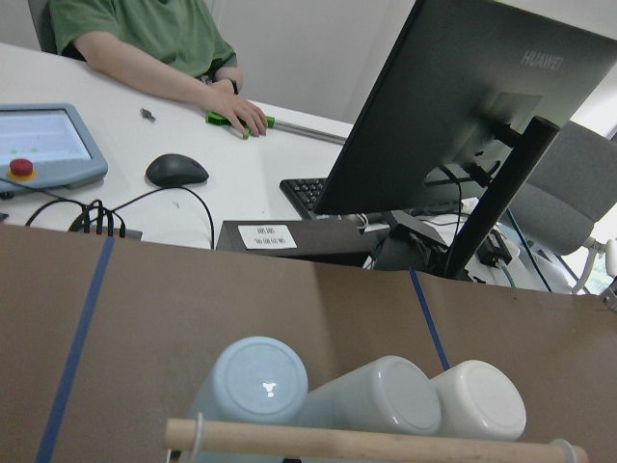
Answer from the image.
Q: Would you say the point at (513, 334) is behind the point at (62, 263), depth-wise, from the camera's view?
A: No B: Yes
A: B
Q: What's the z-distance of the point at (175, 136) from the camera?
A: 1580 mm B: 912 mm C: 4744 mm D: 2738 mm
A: B
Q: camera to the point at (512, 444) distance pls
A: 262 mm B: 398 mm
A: A
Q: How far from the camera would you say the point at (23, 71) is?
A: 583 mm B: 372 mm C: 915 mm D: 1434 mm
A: C
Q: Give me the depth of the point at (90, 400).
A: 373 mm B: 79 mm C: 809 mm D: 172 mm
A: A
